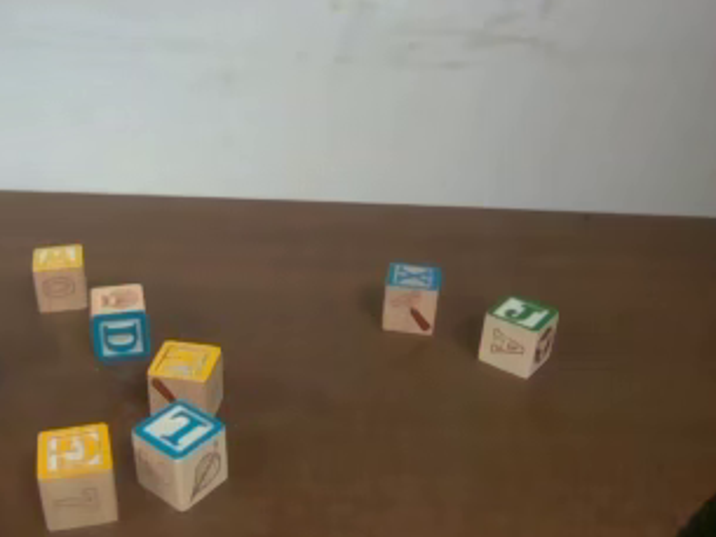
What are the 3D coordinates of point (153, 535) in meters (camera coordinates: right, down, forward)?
(-0.089, 0.116, 0.318)

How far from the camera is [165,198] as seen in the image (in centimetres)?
64.9

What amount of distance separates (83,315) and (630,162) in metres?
0.447

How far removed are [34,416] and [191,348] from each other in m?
0.091

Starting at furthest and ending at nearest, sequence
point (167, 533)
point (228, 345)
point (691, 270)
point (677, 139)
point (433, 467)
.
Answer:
point (677, 139) → point (691, 270) → point (228, 345) → point (433, 467) → point (167, 533)

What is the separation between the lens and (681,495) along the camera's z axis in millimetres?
373

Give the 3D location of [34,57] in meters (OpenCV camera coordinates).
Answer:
(-0.263, -0.172, 0.589)

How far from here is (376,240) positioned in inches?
23.55

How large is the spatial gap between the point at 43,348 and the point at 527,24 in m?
0.419

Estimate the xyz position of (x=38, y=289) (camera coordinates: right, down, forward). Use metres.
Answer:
(-0.203, 0.013, 0.462)

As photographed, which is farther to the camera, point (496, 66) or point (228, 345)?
point (496, 66)

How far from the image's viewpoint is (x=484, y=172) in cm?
65.2

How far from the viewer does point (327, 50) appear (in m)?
0.598

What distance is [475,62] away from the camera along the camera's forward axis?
60.7 cm

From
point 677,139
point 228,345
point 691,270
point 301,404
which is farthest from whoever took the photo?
point 677,139

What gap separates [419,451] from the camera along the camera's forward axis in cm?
38.5

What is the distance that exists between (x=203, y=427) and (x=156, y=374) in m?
0.051

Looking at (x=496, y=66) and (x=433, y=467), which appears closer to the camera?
(x=433, y=467)

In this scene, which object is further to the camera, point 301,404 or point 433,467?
point 301,404

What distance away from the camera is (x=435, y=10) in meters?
0.587

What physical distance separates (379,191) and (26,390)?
0.351 metres

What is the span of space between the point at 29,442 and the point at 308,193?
1.154 ft

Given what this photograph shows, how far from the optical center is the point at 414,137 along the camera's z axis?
635 mm
